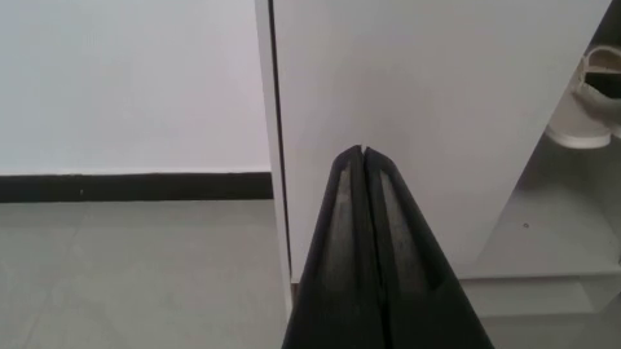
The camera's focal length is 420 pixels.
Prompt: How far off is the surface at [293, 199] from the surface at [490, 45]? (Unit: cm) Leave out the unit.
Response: 18.8

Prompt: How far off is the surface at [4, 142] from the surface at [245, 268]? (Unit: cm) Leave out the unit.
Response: 36.7

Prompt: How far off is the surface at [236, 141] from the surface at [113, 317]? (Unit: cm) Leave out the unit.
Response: 27.9

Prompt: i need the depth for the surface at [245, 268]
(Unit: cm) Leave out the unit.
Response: 58.6

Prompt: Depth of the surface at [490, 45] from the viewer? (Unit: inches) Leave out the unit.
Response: 10.1

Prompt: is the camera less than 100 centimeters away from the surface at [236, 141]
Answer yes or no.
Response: Yes.

